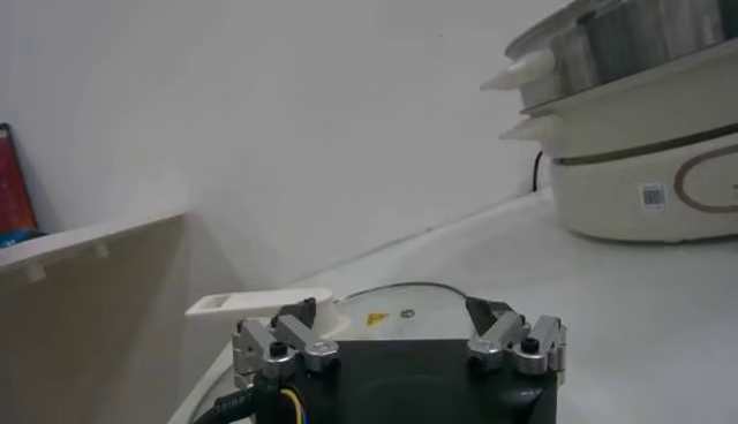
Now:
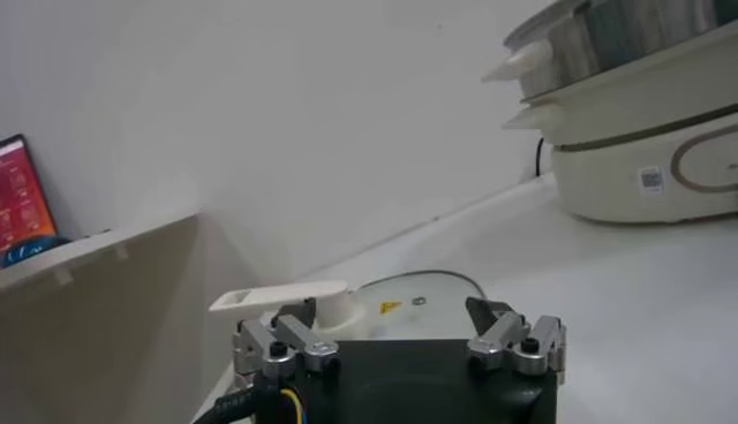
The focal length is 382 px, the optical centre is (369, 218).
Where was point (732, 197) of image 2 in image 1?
[735, 218]
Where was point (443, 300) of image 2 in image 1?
[433, 312]
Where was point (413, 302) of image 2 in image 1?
[401, 314]
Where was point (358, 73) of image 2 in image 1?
[356, 78]
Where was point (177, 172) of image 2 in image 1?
[166, 170]
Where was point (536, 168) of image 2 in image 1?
[533, 183]
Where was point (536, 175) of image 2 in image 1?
[533, 190]
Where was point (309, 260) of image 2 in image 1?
[297, 267]
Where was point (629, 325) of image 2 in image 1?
[628, 348]
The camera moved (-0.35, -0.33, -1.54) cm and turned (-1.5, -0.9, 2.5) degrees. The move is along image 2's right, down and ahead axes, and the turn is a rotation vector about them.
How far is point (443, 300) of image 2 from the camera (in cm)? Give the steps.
Match in image 1: (433, 312)
Lens distortion: small
Corrected for the turn = (433, 312) rotated by (1.5, 0.9, -2.5) degrees = (443, 299)
Disparity in y = 299 − 300 = -1 px, too small to triangulate
Estimated depth ≈ 38.5 cm
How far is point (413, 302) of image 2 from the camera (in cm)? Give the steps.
Match in image 1: (401, 314)
Lens distortion: small
Corrected for the turn = (401, 314) rotated by (1.5, 0.9, -2.5) degrees = (411, 302)
Disparity in x = 411 − 413 = -2 px, too small to triangulate
Estimated depth ≈ 38.2 cm
